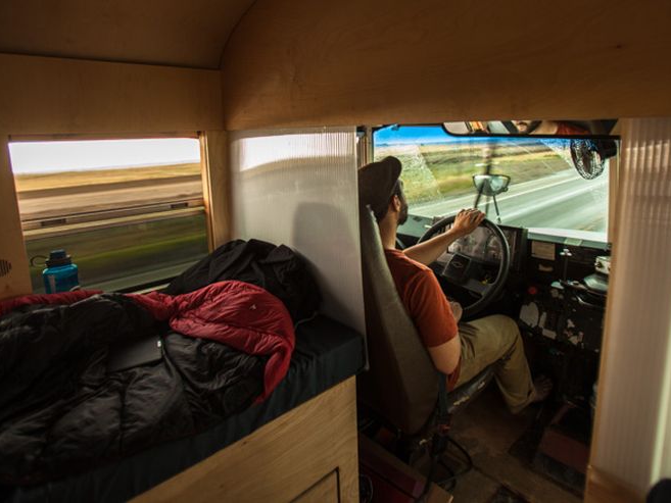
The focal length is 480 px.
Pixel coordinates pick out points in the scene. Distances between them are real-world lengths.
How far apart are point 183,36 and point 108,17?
352 mm

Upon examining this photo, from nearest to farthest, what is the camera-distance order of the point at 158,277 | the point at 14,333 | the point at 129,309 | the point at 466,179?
the point at 14,333, the point at 129,309, the point at 158,277, the point at 466,179

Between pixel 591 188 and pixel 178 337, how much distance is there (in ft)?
8.38

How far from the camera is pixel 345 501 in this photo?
78.8 inches

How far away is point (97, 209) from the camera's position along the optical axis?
8.46 feet

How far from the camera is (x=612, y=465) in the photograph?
45.5 inches

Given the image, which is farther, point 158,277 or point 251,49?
point 158,277

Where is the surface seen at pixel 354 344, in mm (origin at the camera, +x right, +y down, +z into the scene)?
(81, 376, 1936)

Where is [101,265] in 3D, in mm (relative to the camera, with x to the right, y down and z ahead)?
(-1247, 76, 2681)

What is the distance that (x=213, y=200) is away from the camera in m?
2.80

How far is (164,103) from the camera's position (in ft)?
8.11

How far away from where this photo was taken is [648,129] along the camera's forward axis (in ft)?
3.25

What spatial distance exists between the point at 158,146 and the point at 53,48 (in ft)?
2.10

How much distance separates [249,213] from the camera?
8.79 feet

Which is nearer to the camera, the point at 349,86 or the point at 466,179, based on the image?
the point at 349,86

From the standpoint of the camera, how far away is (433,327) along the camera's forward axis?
1973 mm

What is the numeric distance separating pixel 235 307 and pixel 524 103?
123 centimetres

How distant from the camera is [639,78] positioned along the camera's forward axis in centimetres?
98

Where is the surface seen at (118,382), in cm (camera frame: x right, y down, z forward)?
(-68, 41, 157)

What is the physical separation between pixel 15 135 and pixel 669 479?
2.57 meters

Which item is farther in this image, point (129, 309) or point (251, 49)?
point (251, 49)

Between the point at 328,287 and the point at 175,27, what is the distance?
1.40m

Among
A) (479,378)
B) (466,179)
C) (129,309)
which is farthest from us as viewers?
(466,179)
